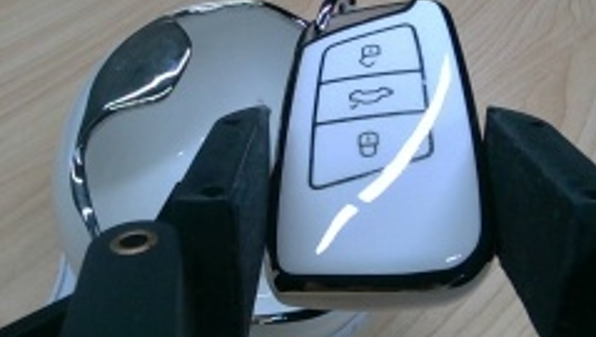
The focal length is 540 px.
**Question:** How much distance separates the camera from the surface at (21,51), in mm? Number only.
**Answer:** 347

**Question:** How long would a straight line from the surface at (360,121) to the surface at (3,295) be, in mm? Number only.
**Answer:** 220

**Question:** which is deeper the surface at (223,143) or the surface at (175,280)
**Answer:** surface at (223,143)

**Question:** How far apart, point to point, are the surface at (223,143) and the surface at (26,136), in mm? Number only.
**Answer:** 263

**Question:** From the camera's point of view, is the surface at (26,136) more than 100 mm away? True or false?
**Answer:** true

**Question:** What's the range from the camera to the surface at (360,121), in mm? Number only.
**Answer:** 117

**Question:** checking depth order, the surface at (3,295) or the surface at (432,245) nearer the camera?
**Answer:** surface at (432,245)

